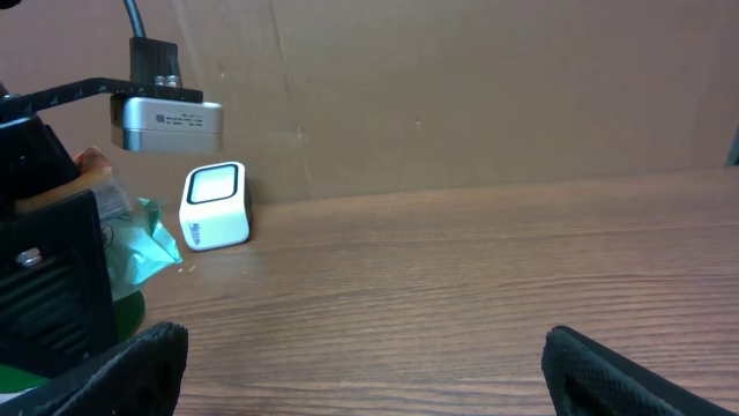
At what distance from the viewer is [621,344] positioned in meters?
0.302

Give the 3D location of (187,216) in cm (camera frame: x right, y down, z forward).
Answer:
(-24.3, 1.4, 50.9)

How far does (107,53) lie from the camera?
58.0 centimetres

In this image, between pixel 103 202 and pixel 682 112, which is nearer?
pixel 103 202

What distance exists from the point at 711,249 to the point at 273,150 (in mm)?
590

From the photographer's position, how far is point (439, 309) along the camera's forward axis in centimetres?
36.7

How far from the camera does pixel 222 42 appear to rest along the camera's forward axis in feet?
1.821

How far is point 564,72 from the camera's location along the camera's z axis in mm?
531

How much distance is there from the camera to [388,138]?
0.597 metres

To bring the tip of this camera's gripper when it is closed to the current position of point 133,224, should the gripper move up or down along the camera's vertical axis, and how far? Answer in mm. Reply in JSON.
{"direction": "up", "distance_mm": 27}

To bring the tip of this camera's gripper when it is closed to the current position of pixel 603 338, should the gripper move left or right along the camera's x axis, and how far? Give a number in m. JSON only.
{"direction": "right", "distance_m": 0.199}

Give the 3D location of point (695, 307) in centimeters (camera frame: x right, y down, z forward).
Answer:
(29.2, 9.0, 32.8)

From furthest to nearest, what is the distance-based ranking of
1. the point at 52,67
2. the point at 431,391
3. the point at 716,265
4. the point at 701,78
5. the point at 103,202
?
the point at 52,67, the point at 701,78, the point at 716,265, the point at 431,391, the point at 103,202

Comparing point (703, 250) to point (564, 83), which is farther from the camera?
point (564, 83)

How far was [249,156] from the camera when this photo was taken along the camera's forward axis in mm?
633

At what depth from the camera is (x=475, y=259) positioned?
0.434 metres

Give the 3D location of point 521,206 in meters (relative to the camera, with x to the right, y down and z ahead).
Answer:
(0.223, 0.000, 0.537)

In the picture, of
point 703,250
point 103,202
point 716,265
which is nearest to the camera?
point 103,202

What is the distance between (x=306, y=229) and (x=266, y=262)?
9.3cm

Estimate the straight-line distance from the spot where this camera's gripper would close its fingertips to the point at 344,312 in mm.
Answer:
293

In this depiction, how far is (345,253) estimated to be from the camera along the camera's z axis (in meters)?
0.478

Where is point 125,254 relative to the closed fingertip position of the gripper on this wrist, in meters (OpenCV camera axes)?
(-0.101, -0.015, 0.061)

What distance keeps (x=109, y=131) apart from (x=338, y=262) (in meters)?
0.491

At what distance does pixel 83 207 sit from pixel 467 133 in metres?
0.529

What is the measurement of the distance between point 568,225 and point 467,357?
0.852ft

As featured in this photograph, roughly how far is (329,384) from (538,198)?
411mm

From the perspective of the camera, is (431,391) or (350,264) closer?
(431,391)
